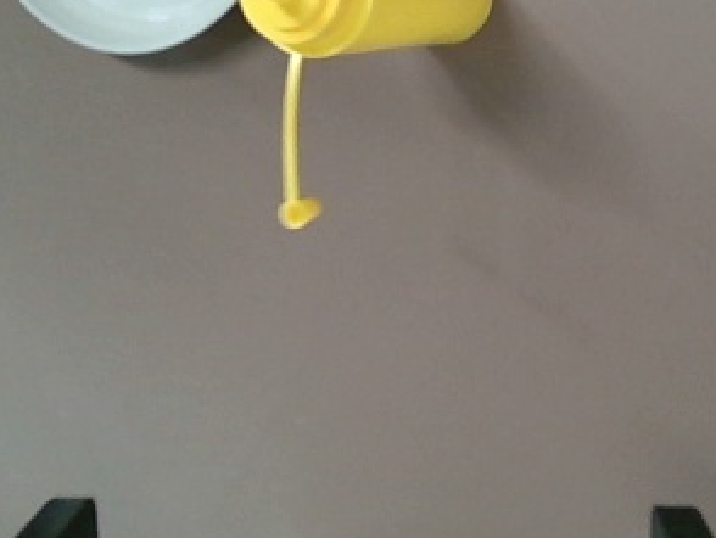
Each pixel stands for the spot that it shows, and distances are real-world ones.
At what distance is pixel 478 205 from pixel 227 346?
17.1cm

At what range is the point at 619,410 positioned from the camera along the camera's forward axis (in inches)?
17.09

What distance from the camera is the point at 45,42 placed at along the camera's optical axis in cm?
54.6

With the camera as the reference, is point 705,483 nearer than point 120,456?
Yes

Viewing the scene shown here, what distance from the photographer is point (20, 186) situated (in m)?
0.578

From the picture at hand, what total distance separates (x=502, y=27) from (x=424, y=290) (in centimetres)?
13.3

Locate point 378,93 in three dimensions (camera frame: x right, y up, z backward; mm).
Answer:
(10, 86, -456)

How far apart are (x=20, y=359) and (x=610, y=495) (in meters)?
0.368

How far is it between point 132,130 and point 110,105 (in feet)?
0.063

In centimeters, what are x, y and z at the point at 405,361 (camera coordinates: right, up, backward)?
(2.5, -4.6, -48.1)

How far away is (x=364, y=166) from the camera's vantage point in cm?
46.9

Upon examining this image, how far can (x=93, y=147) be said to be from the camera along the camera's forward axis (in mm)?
546

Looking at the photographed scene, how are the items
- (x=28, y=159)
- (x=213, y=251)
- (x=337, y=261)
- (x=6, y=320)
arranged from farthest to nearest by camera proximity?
(x=6, y=320)
(x=28, y=159)
(x=213, y=251)
(x=337, y=261)

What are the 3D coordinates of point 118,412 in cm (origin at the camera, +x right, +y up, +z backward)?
(-14.0, -8.3, -58.0)

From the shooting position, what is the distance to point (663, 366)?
0.420 metres

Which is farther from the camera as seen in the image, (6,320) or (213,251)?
(6,320)

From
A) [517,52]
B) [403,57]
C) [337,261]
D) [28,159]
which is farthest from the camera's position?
[28,159]

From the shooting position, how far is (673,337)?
0.415 m

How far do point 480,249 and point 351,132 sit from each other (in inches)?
3.43

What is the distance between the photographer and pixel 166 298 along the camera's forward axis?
21.41 inches

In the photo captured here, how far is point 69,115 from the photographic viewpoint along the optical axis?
54.9cm

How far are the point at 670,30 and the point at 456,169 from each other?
118 mm
